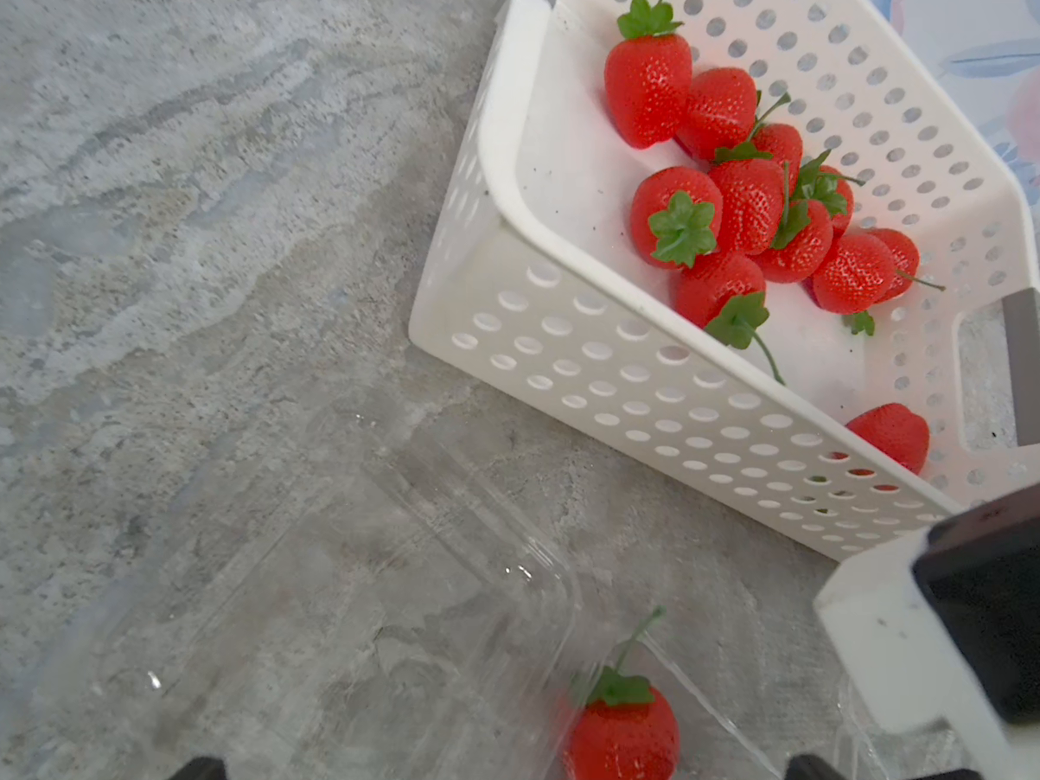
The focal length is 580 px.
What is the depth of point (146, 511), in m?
0.151
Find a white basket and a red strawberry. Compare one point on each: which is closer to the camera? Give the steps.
White basket: pixel (541, 307), depth ≈ 15.2 cm
Red strawberry: pixel (887, 426), depth ≈ 29.7 cm
Compare the depths: 15.2 < 29.7
Closer to the camera: white basket
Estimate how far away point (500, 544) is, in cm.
20.1
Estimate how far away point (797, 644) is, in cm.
26.6
